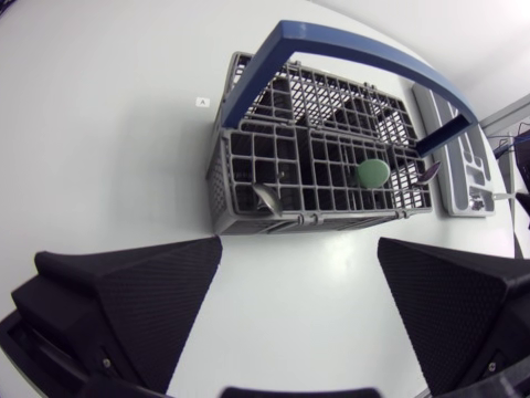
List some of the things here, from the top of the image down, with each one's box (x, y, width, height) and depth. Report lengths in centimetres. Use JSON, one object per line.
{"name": "gray dishwasher cutlery basket", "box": [206, 33, 226, 201], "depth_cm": 19.1}
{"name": "green spoon", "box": [357, 159, 34, 30], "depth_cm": 19.2}
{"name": "metal spoon", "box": [412, 161, 29, 25], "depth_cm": 23.2}
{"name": "metal spoon", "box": [252, 182, 31, 35], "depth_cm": 14.4}

